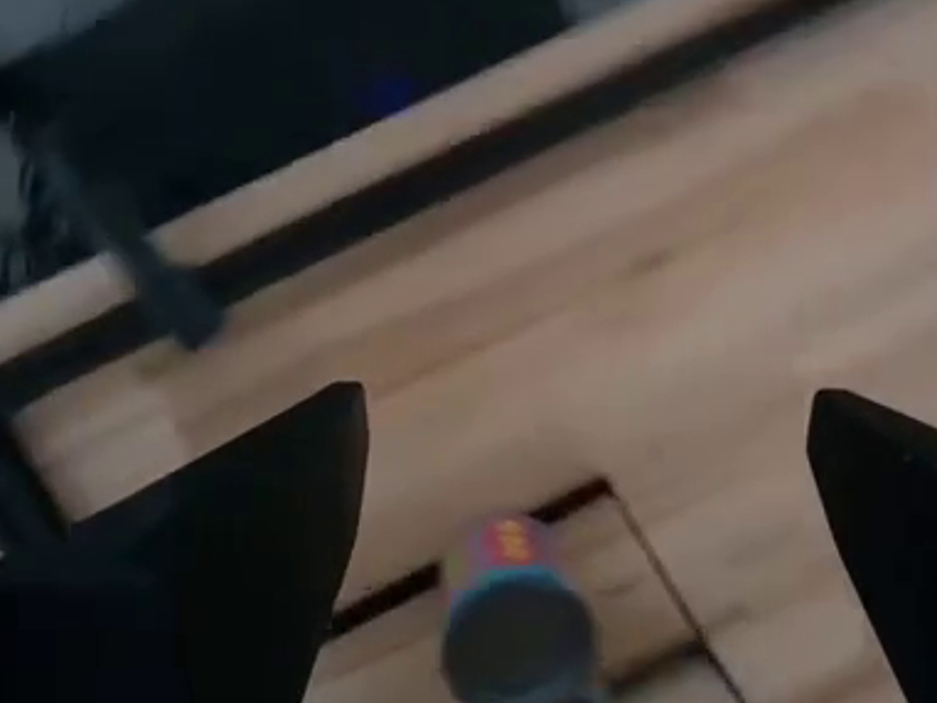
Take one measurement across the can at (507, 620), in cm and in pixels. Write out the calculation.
Real size ≈ 5.8 cm
Opposite edges: (446, 620), (593, 620)
Apparent size = 593 − 446 = 147 px
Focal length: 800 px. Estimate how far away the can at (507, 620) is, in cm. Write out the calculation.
Depth = focal length × real size / apparent size = 800 × 5.8 / 147 = 31.6 cm
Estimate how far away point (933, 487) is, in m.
0.080
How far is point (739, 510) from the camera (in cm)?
38.1
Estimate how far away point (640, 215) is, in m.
0.356
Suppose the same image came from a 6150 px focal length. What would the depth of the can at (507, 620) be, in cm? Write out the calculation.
Depth = focal length × real size / apparent size = 6150 × 5.8 / 147 = 242.7 cm
